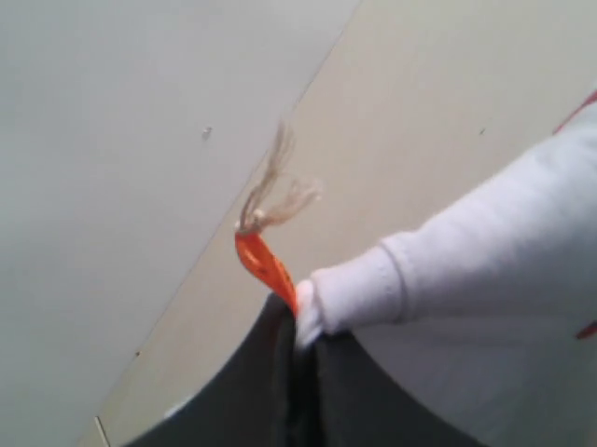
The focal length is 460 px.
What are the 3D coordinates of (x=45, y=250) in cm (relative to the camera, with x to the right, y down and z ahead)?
(-36.1, 6.9, 66.6)

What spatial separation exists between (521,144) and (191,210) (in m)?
0.521

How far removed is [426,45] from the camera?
0.701 m

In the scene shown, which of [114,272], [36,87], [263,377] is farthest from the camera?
[114,272]

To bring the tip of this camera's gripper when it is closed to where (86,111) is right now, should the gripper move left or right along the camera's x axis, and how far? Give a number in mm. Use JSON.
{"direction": "left", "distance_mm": 296}

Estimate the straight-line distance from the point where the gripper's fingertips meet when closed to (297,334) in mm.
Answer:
20

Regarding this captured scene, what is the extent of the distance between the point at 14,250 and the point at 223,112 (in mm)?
372

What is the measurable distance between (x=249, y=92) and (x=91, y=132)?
0.269m

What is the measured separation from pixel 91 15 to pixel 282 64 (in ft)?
1.058

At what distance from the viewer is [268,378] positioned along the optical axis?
0.076 m

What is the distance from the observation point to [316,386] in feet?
0.264

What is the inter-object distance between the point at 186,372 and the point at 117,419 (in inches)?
6.53

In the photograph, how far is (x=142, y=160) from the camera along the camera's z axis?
0.718 metres

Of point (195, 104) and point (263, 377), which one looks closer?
point (263, 377)

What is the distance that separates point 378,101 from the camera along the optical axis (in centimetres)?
71.3

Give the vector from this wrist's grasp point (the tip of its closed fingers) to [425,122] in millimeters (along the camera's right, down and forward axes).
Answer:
(175, -142, 511)

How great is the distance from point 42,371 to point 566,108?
806mm

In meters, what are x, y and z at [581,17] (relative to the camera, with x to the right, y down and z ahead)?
(0.339, -0.222, 0.552)

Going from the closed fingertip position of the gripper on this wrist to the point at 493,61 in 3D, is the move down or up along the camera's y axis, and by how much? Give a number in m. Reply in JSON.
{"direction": "up", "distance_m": 0.216}

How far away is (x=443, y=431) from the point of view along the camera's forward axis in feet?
0.201

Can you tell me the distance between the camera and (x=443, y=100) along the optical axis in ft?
2.065

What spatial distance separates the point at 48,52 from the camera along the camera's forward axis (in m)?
0.601

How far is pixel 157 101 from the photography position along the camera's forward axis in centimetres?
70.5

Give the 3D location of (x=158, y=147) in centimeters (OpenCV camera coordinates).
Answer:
(-21.9, -8.8, 72.7)

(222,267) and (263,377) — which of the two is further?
(222,267)

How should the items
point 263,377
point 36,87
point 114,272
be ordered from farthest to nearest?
point 114,272 → point 36,87 → point 263,377

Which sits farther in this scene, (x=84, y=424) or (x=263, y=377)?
(x=84, y=424)
